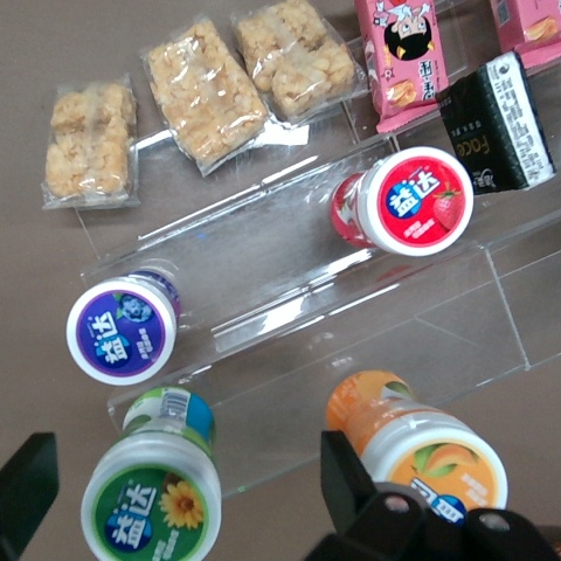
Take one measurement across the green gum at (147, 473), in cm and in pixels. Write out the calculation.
Physical size ≈ 4.9 cm
Edge pixels: (92, 473), (216, 473)
Size in pixels = 216 - 92 = 124 px
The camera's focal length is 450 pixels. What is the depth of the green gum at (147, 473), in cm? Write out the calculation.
Depth = focal length × physical size / size in pixels = 450 × 4.9 / 124 = 17.8 cm
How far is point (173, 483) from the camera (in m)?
0.173
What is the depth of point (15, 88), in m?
0.382
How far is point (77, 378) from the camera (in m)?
0.403
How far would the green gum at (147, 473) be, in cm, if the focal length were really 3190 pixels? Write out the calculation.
Depth = focal length × physical size / size in pixels = 3190 × 4.9 / 124 = 126.1 cm
